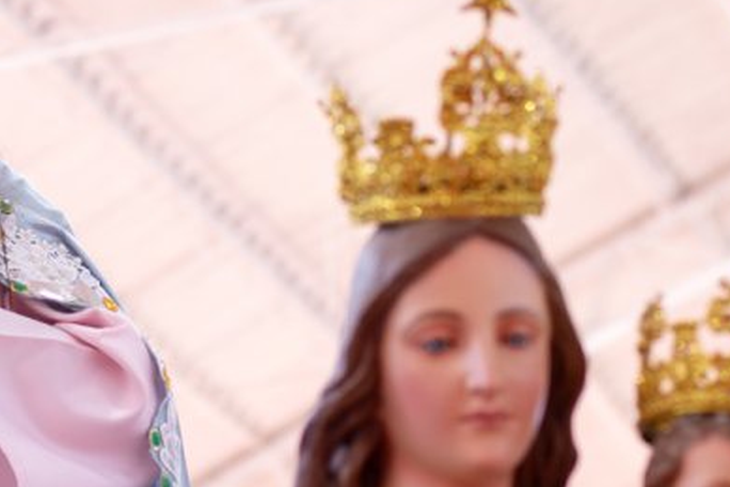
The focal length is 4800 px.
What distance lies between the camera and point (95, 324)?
612 cm

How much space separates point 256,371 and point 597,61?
132 inches

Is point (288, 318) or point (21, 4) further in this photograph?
point (288, 318)

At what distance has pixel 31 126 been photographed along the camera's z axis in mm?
21506

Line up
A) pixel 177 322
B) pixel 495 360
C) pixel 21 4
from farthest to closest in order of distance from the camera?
pixel 177 322 > pixel 21 4 > pixel 495 360

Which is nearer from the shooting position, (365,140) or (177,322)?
(365,140)

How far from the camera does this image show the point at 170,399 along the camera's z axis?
20.0 ft

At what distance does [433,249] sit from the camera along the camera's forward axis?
3.57 meters

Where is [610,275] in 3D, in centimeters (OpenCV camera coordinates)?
(134, 17, 2618)

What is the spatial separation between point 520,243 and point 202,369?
21.9 meters

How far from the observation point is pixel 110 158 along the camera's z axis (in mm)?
22241

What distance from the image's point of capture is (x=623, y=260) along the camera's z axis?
26267mm

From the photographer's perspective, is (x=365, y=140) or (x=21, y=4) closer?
(x=365, y=140)

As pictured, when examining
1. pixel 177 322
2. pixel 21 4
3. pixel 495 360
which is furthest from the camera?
pixel 177 322

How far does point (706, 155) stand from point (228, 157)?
144 inches

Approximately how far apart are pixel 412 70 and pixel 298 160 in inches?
35.4

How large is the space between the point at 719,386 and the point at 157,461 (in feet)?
8.33

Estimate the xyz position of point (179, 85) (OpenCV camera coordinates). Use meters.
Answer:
(-0.85, -0.73, 22.06)

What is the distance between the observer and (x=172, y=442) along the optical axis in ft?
19.7

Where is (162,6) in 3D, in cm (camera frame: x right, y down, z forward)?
(-89, -105, 2122)

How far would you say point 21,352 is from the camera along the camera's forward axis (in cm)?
588

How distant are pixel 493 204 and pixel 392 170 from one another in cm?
9

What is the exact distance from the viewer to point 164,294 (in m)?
24.0
